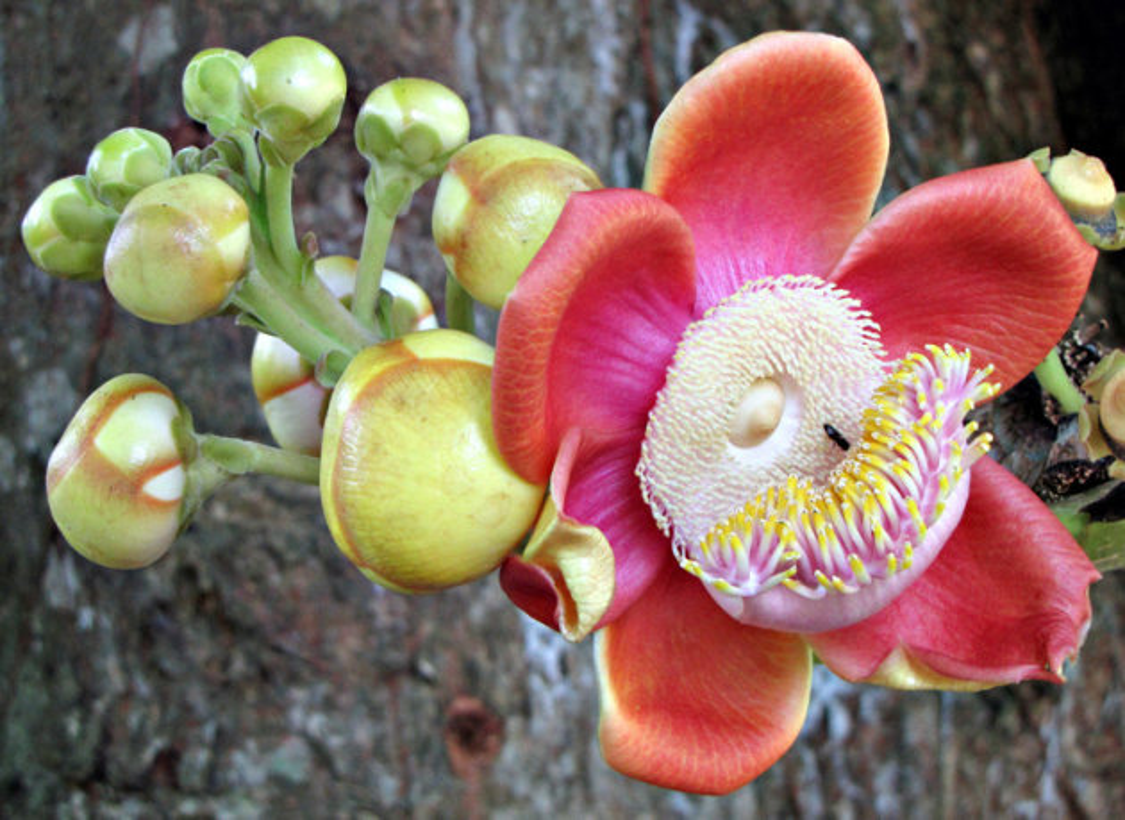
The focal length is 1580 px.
The camera is separated from the yellow-green bud at pixel (x=420, y=465) by 0.176 m.
The span of the flower center at pixel (x=806, y=456) from edge to edge is 0.042 m.
Width-wise, the yellow-green bud at pixel (x=420, y=465) comes in at 0.029 m.
From the image, the width of the unopened bud at pixel (x=120, y=474) is estimated at 0.017 m.
The estimate for the length of the unopened bud at pixel (x=120, y=474) is 0.024 m.
